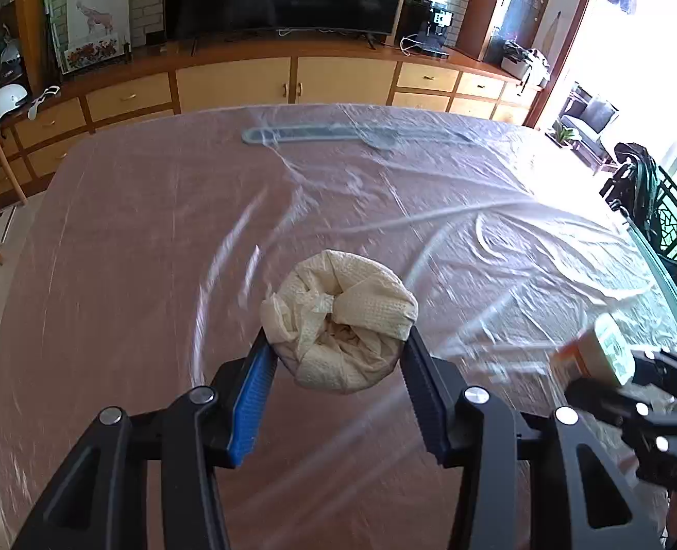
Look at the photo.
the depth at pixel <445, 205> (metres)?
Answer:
0.26m
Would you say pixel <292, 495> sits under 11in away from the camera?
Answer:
yes
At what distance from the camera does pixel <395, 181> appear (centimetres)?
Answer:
27cm
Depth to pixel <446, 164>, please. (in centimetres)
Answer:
30cm
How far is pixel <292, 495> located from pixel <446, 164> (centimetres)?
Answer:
31cm
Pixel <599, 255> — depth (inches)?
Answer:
11in
